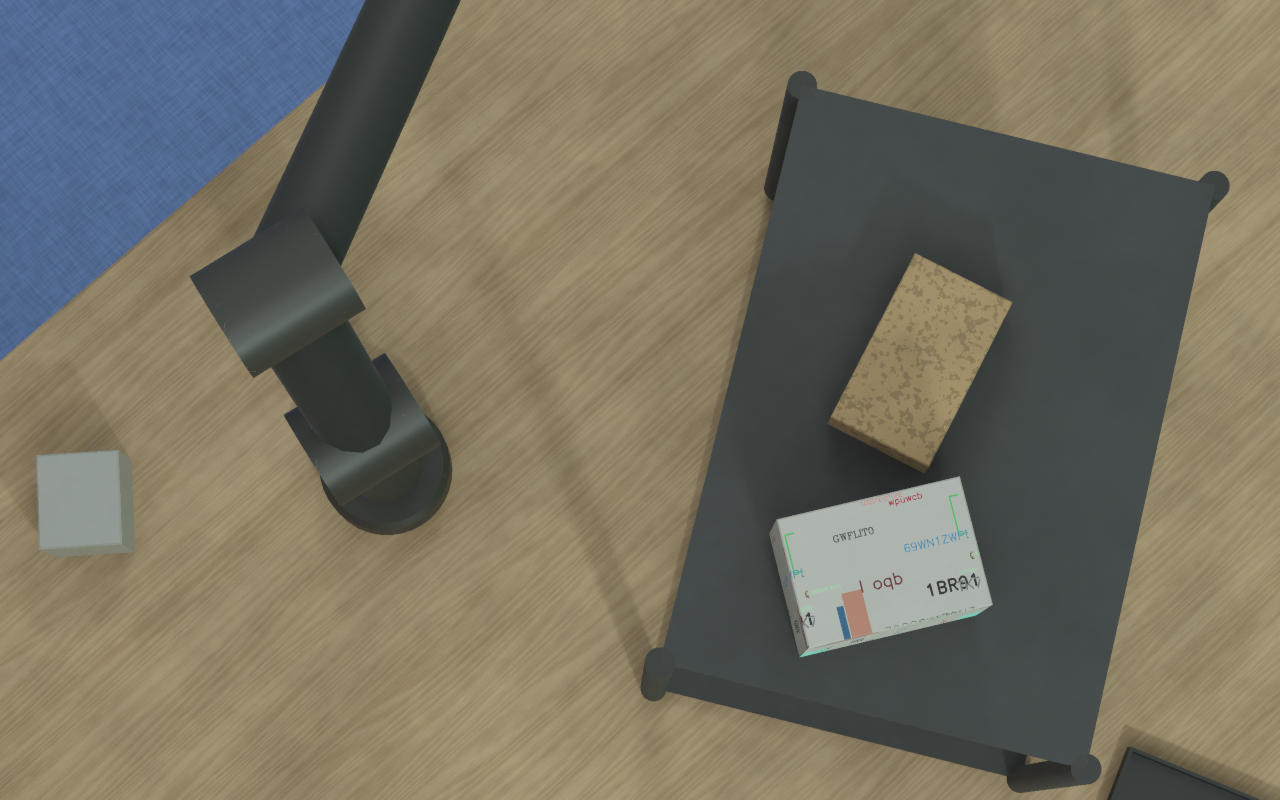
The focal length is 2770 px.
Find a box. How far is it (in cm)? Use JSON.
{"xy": [880, 566], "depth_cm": 147.5}
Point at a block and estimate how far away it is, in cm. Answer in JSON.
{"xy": [85, 503], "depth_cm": 175.4}
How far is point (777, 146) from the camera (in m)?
1.71
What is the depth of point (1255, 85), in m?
1.86
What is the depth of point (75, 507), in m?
1.75
